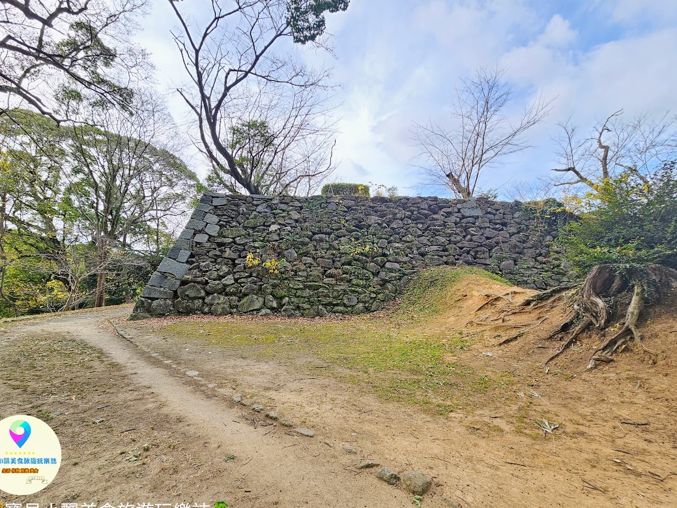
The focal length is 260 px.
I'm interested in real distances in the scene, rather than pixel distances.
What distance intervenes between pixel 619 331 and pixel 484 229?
770 cm

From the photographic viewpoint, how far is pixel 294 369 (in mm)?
3543

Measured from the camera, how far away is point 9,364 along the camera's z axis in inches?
129

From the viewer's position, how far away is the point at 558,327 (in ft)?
12.6

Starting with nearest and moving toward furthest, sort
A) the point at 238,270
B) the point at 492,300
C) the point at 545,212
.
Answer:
the point at 492,300 → the point at 238,270 → the point at 545,212

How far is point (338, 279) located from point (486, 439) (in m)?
6.58

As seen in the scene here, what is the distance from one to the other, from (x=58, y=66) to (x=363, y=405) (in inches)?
325

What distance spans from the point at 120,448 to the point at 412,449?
2063 mm

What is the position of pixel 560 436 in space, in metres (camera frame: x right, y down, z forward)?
(1.72, 1.42, 2.01)

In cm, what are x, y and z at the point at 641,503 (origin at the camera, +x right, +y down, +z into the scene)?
(160, 133, 137)

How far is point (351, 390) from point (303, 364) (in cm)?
113

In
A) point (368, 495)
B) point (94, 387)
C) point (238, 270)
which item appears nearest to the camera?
point (368, 495)

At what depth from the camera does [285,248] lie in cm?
875

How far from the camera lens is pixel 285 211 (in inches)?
378

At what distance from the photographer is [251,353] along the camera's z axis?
4279 millimetres

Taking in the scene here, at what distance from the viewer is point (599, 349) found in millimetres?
3144

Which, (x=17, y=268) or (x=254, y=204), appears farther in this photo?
(x=17, y=268)

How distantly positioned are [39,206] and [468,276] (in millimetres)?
18580

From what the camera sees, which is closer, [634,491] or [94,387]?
[634,491]

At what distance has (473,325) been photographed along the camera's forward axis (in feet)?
16.7

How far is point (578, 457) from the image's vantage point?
1.76 metres

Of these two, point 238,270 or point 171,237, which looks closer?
point 238,270

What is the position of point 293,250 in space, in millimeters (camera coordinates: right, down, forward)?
(-1526, -111, 8764)
